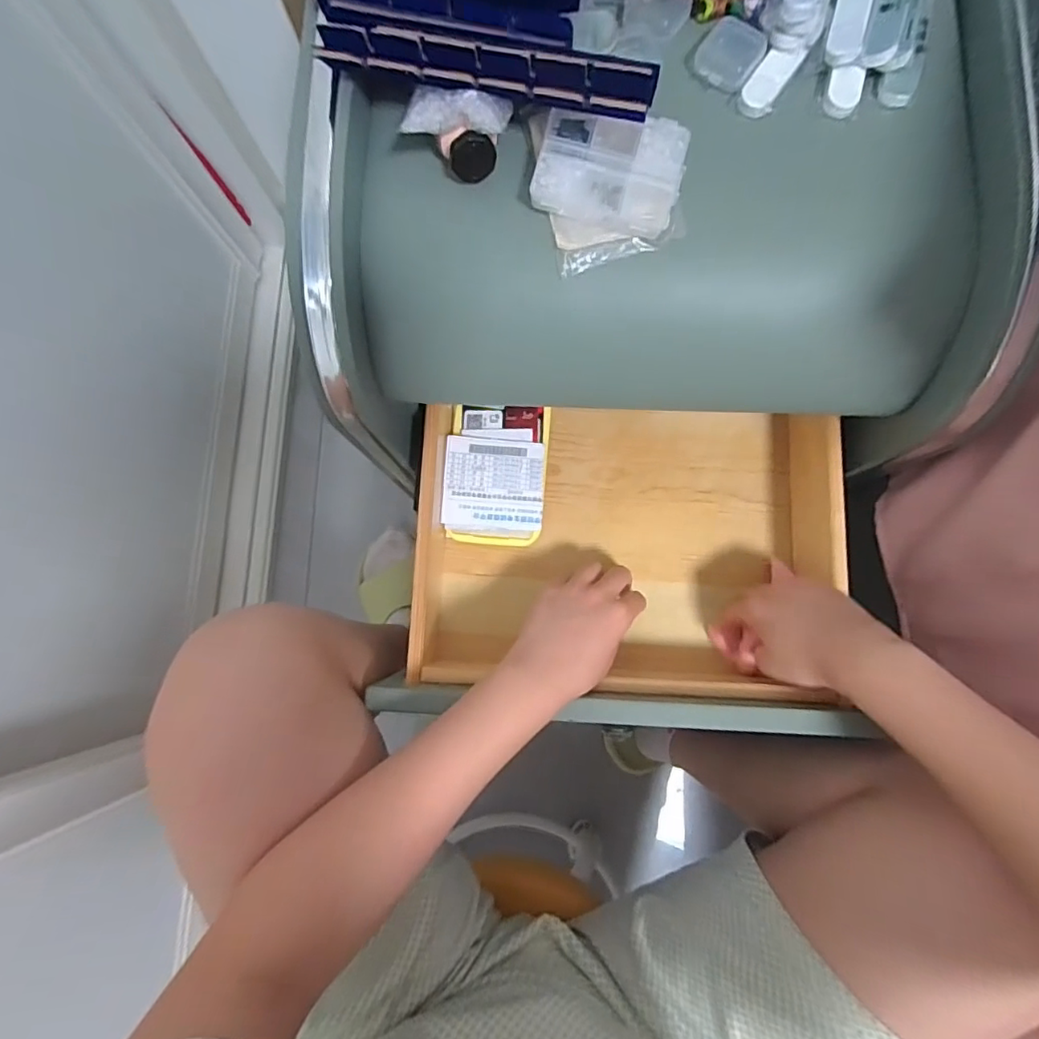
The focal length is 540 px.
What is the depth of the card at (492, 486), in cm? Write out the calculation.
Endpoints: (441, 486), (544, 486)
Actual size: about 8.9 cm
Apparent size = 544 - 441 = 103 px
Distance = focal length * actual size / apparent size = 540 * 8.9 / 103 = 46.7 cm
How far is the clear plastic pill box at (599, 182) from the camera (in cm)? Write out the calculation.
Endpoints: (531, 175), (683, 175)
Actual size: about 8.7 cm
Apparent size = 683 - 531 = 152 px
Distance = focal length * actual size / apparent size = 540 * 8.7 / 152 = 30.9 cm
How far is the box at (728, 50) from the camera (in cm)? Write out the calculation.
Endpoints: (749, 24), (707, 85)
Actual size: about 4.5 cm
Apparent size = sqrt((749 - 707)^2 + (85 - 24)^2) = 74 px
Distance = focal length * actual size / apparent size = 540 * 4.5 / 74 = 32.8 cm
